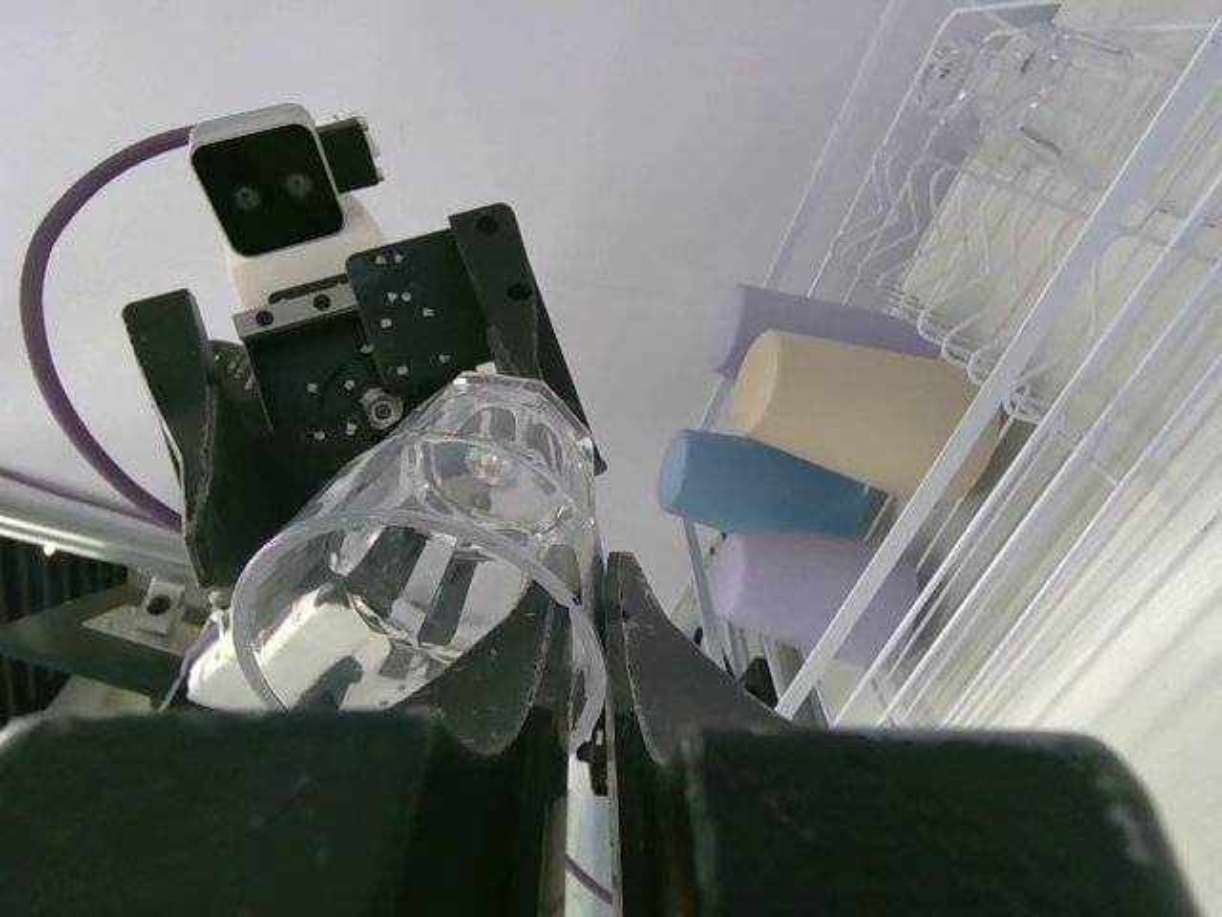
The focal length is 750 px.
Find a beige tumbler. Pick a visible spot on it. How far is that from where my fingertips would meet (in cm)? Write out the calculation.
Where the fingertips would meet: pixel (592, 566), depth ≈ 14.9 cm
Beige tumbler: pixel (871, 415), depth ≈ 39.9 cm
Ahead = object depth - fingertip depth = 39.9 - 14.9 = 25.0 cm
Right of the fingertips ≈ 14.3 cm
Down from the fingertips ≈ -4.6 cm
Total distance = sqrt(ahead^2 + right^2 + down^2) = sqrt(25.0^2 + 14.3^2 + (-4.6)^2) = 29.2 cm
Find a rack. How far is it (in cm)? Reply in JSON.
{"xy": [1104, 453], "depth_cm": 36.3}
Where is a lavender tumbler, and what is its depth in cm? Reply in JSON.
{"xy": [757, 310], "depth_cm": 47.2}
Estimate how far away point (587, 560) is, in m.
0.125
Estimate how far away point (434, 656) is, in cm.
13.9
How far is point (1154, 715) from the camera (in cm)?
30.2
